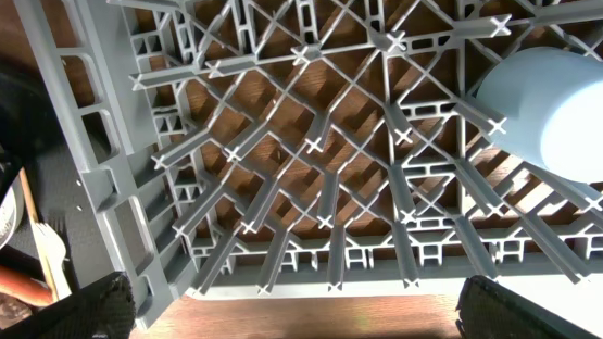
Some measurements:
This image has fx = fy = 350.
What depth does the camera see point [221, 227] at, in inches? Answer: Looks like 13.8 in.
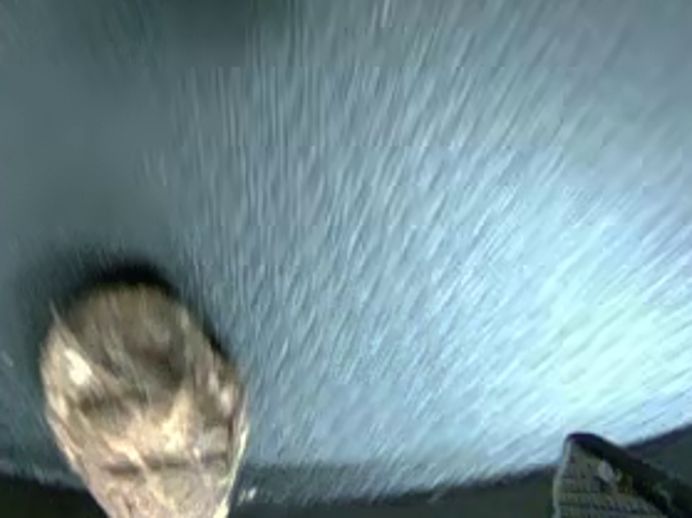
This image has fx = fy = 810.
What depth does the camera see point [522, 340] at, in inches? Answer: Looks like 6.7 in.
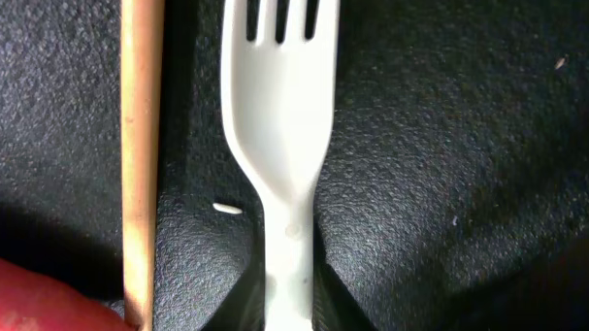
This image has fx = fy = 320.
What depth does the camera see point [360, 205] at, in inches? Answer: Looks like 3.7 in.
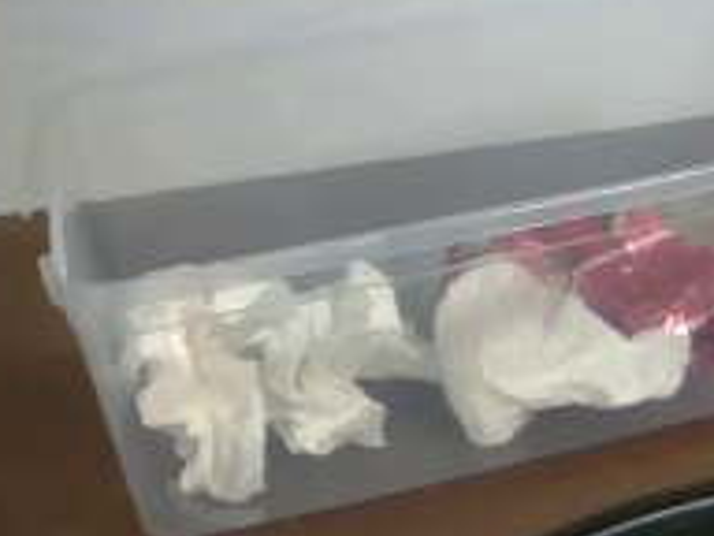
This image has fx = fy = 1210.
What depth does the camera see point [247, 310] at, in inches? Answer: Looks like 13.0 in.
